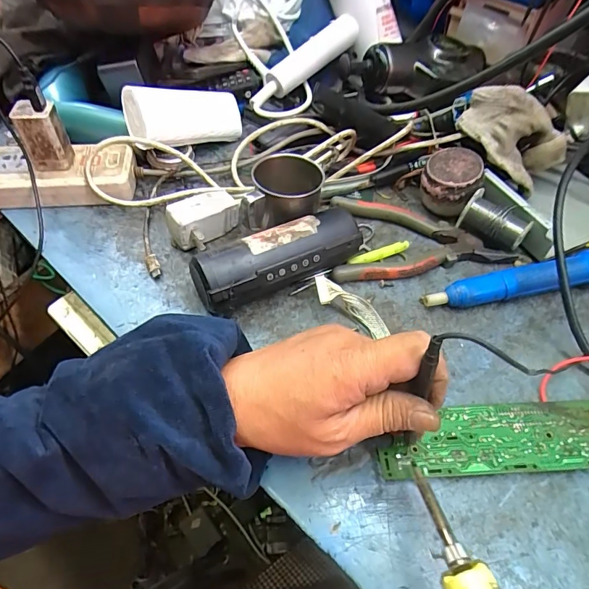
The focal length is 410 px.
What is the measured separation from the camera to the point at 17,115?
1.251 ft

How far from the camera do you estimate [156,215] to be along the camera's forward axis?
44.5 cm

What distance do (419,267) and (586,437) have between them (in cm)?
18.8

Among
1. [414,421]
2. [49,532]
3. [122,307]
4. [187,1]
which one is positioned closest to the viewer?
[414,421]

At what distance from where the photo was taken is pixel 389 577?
24.6cm

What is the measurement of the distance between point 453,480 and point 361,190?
1.061ft

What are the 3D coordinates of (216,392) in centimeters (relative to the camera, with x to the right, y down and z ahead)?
(-4.3, 5.5, 23.0)

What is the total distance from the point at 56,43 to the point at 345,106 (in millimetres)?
347

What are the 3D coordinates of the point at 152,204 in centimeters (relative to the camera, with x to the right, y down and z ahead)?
(-14.8, -9.4, 43.3)

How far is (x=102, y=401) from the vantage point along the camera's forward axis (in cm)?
23.9

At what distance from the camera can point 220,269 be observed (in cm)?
33.3

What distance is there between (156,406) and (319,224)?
208 mm

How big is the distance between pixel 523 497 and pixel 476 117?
1.247 feet

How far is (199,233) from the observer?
0.396 metres

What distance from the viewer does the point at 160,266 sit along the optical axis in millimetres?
389

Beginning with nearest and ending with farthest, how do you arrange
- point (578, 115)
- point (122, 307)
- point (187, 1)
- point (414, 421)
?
1. point (414, 421)
2. point (122, 307)
3. point (187, 1)
4. point (578, 115)

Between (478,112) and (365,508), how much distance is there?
16.50 inches

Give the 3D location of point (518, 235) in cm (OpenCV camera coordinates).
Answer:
(21.7, -5.7, 39.7)

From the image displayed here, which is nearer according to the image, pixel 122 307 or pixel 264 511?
pixel 122 307

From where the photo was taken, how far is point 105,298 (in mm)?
374

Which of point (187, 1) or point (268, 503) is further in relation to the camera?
point (268, 503)

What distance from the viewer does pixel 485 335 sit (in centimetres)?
36.3

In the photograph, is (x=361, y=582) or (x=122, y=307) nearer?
(x=361, y=582)
